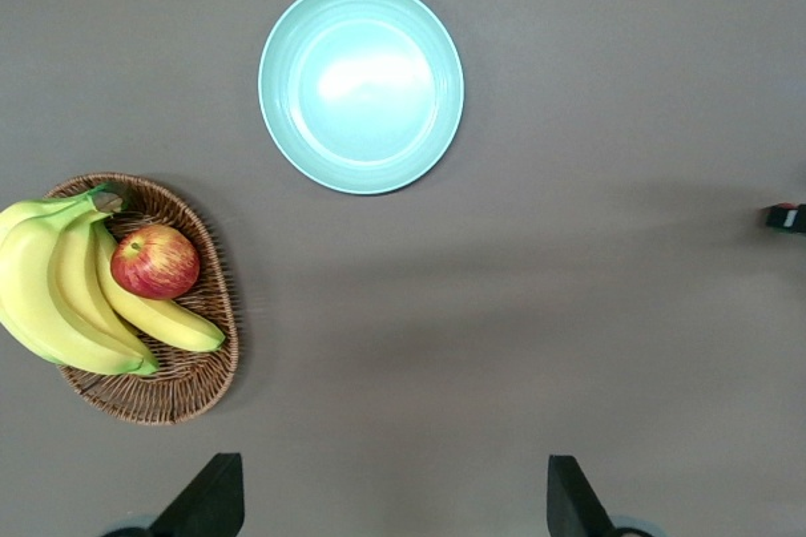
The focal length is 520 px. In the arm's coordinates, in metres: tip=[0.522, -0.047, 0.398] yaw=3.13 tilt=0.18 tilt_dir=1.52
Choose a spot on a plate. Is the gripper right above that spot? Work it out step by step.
Plate: at (362, 80)
Going straight down, the gripper lands at: (422, 228)
Offset right in the image ≈ -0.056 m
Offset up in the image ≈ 0.151 m
Image right, in the arm's axes = (cos(yaw), sin(yaw)) = (cos(3.13), sin(3.13)) = (-1.000, 0.012)
Image up, in the arm's axes = (-sin(yaw), cos(yaw)) = (-0.012, -1.000)
Move = offset right · image right + offset up · image up = -0.056 · (-1.000, 0.012) + 0.151 · (-0.012, -1.000) = (0.054, -0.152) m
Target = tip + move = (0.522, -0.047) + (0.054, -0.152) = (0.576, -0.199) m
Distance to move = √(0.054² + (-0.152)²) = 0.161 m
Lined up (within 0.02 m)? 0.161 ≥ 0.02, so no
